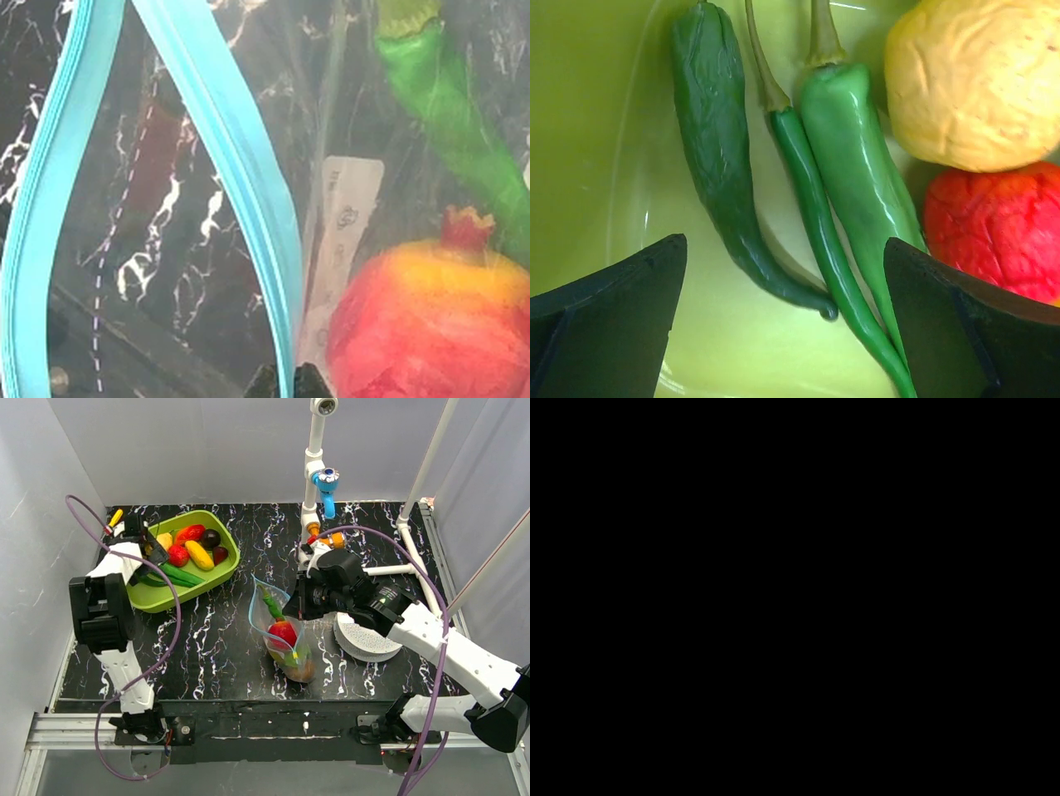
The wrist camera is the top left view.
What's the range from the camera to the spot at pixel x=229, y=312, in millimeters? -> 430 millimeters.
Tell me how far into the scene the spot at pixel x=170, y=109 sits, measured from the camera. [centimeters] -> 45.2 centimeters.
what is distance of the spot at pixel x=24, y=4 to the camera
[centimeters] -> 53.0 centimeters.
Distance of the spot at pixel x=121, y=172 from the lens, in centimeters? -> 47.6 centimeters.
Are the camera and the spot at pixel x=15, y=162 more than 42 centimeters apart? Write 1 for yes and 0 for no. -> 1
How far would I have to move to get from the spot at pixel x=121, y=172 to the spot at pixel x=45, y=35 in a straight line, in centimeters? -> 11.9 centimeters.
